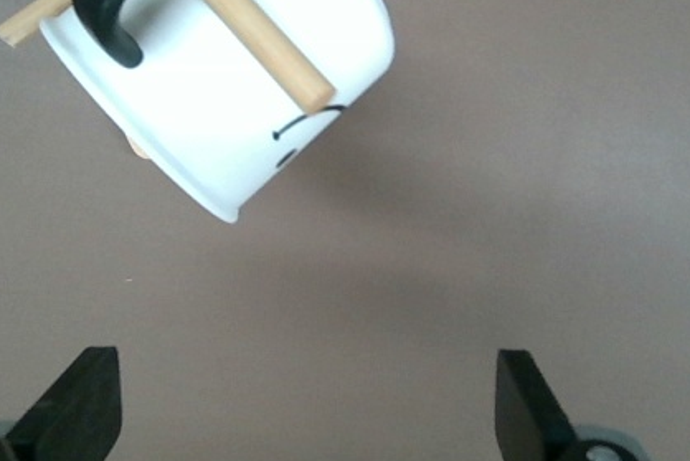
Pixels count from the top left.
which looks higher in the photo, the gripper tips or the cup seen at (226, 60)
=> the cup seen at (226, 60)
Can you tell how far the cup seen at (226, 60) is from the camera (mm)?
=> 192
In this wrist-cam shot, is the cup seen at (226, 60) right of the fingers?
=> no
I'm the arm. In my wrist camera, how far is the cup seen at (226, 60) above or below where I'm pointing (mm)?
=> 84 up
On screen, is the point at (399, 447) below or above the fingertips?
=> below
